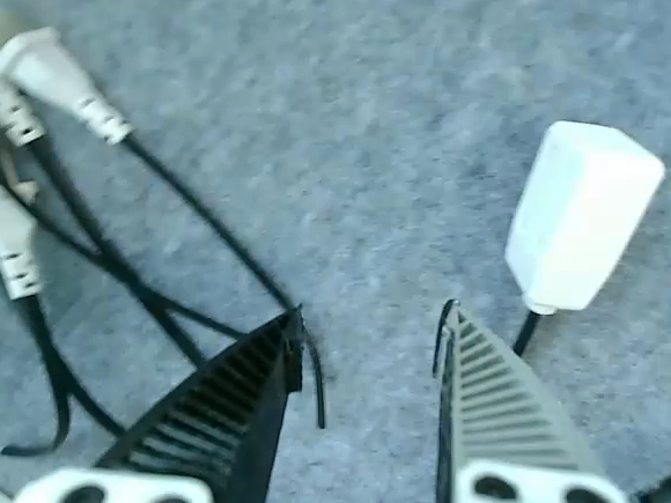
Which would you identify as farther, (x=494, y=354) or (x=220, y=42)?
(x=220, y=42)

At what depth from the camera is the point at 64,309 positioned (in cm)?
20.8

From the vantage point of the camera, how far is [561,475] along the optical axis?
78mm

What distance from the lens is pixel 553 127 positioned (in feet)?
0.52

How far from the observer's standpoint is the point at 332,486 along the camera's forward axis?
0.22m

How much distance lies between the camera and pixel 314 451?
0.21m

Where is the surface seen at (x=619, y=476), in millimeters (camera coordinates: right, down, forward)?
(105, 83, 194)

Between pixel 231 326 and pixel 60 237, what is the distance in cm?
7.2

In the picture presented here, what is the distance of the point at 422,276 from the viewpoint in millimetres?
182

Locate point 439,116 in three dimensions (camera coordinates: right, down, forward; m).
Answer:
(0.032, -0.042, 0.164)

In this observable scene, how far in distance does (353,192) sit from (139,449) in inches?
4.41

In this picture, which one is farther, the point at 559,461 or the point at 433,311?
the point at 433,311

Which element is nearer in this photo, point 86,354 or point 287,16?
point 287,16

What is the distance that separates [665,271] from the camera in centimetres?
16.8

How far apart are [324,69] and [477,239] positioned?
0.07 metres

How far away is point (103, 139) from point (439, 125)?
11.5cm

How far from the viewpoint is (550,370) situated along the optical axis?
186 mm

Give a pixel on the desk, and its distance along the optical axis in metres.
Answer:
[343, 115], 0.168 metres
